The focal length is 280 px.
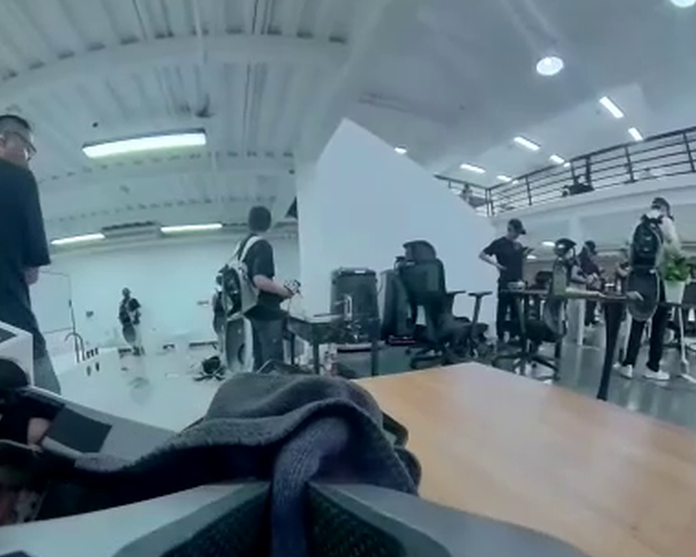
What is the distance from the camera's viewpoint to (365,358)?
2893mm

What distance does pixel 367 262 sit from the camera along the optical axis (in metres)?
3.88

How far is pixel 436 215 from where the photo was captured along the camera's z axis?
186.48 inches

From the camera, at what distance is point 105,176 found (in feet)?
9.08

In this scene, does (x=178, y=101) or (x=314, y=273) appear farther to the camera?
(x=314, y=273)

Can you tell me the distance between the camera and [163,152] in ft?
9.54

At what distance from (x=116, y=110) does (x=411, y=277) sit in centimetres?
306.6

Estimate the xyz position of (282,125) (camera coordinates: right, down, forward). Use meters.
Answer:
(-0.654, -1.723, 2.950)

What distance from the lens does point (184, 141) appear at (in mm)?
2286

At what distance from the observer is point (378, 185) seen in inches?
164.41

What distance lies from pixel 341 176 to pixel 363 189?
1.216ft

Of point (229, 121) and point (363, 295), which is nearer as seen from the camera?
point (229, 121)

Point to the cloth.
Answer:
(292, 422)

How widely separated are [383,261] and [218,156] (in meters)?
2.60

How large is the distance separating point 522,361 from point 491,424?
255.2 centimetres

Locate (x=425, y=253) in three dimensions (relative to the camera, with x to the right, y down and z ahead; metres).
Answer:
(0.585, -0.193, 2.138)

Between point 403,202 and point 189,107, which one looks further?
point 403,202

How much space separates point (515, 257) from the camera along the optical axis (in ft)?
11.13
